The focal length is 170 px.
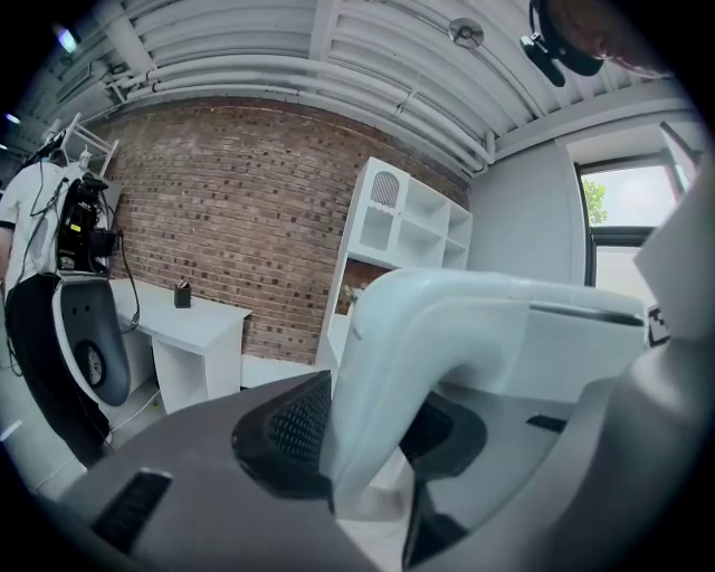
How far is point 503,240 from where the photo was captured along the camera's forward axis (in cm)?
127.5

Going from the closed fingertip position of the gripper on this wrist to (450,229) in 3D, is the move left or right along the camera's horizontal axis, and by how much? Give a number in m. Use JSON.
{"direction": "right", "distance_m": 0.911}

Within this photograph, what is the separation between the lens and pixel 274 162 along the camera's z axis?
3.532 ft

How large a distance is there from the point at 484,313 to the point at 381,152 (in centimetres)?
178.8

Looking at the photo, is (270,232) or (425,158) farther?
(425,158)

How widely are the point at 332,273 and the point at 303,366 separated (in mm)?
802

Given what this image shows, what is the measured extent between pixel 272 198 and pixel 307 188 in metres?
0.284

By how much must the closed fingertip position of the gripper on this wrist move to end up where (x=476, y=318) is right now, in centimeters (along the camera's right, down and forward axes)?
(4.1, -4.0, -4.9)

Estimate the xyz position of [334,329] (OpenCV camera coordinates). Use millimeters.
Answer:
(-160, 301, 1177)

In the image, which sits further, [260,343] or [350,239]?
[260,343]

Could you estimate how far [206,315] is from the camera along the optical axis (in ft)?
2.565

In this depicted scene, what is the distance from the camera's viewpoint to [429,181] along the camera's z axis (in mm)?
1482

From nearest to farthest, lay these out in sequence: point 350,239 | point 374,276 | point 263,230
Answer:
1. point 350,239
2. point 263,230
3. point 374,276

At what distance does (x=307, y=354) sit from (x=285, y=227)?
1.016 metres

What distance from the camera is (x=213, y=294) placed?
3.430ft

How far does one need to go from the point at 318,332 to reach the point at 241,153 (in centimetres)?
160.2

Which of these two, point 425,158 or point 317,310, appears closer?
point 317,310

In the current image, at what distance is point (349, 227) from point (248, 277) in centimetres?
81.5

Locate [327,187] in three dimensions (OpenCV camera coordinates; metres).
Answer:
(-0.232, -0.797, 1.219)

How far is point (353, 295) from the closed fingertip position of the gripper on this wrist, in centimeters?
99.3

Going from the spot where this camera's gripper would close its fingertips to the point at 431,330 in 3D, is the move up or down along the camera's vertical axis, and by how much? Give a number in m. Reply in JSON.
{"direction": "up", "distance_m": 0.037}

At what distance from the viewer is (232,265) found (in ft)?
3.524

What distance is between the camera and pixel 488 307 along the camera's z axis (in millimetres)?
61

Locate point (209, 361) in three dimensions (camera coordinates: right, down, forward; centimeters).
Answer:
(-66.1, 33.4, 57.6)

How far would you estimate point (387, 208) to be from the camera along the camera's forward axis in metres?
1.015

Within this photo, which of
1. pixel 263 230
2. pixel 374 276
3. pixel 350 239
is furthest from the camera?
pixel 374 276

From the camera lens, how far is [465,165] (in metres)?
1.391
